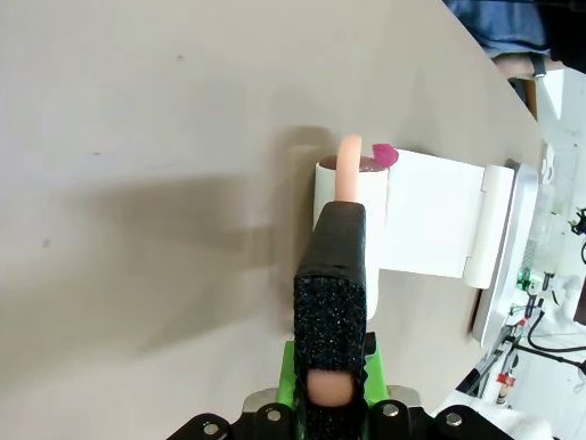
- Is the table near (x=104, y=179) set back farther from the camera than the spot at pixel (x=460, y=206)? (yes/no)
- No
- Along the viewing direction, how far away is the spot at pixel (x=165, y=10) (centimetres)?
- Roughly 16 cm.
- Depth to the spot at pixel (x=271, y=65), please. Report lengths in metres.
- 0.21 m or so.
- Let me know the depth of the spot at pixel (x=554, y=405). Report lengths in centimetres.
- Around 288 cm.
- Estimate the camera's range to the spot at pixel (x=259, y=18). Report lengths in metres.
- I'd estimate 0.20 m.
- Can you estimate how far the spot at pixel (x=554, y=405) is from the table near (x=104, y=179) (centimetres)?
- Best guess: 397 cm.
